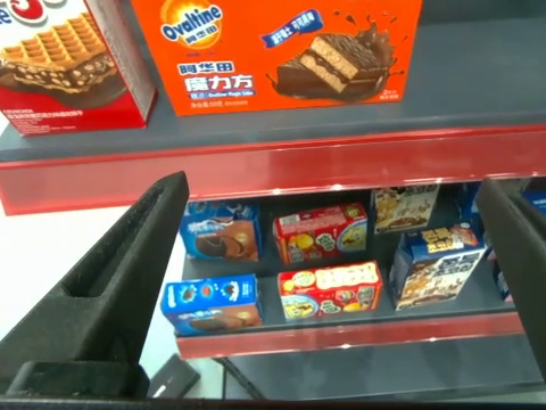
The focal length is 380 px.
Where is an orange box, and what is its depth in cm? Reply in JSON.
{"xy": [279, 51], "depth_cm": 25.7}
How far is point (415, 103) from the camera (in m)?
0.287
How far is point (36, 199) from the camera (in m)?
0.292
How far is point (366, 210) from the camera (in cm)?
64.5
